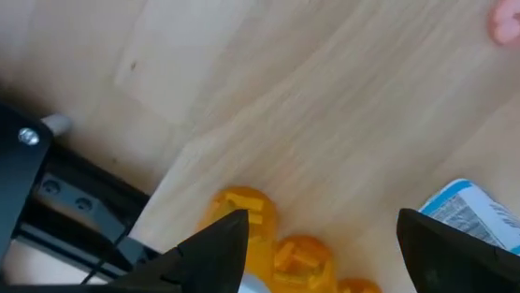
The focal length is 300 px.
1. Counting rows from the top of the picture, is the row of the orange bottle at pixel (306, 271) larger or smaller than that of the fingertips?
larger
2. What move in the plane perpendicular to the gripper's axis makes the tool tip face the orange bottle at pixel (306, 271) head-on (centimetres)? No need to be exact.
0 left, 5 down
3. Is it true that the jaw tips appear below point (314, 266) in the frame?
no
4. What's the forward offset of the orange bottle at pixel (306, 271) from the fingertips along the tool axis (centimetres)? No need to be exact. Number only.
4
